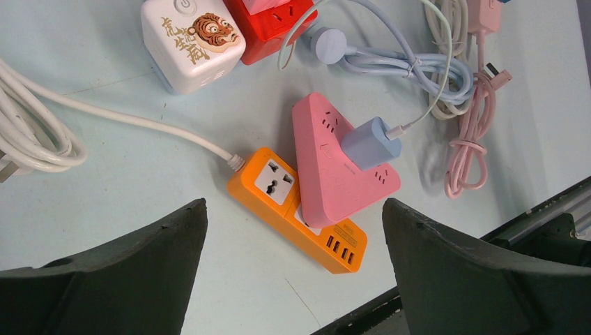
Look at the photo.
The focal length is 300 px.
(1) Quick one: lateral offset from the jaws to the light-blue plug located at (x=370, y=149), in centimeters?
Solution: right by 7
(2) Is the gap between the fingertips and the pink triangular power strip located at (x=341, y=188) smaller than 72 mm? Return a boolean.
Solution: false
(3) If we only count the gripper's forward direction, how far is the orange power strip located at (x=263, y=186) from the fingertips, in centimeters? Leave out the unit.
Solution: 8
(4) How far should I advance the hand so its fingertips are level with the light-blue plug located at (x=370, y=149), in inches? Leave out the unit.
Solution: 5
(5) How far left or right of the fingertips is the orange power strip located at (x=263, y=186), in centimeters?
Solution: left by 3
